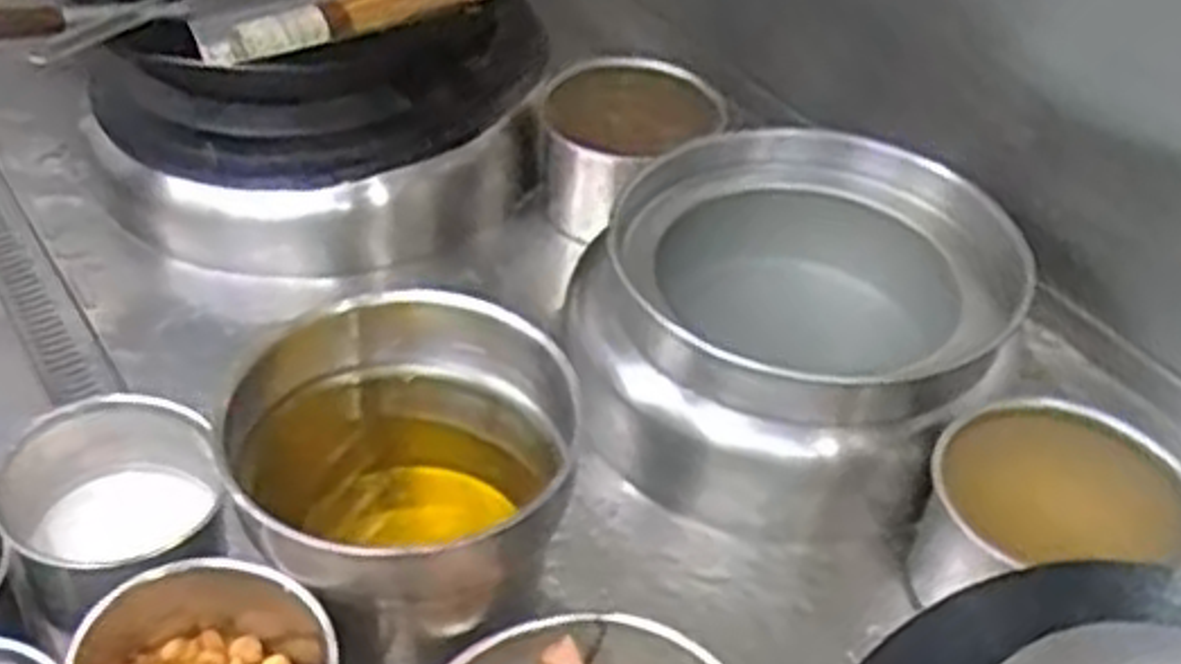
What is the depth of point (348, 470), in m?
0.82
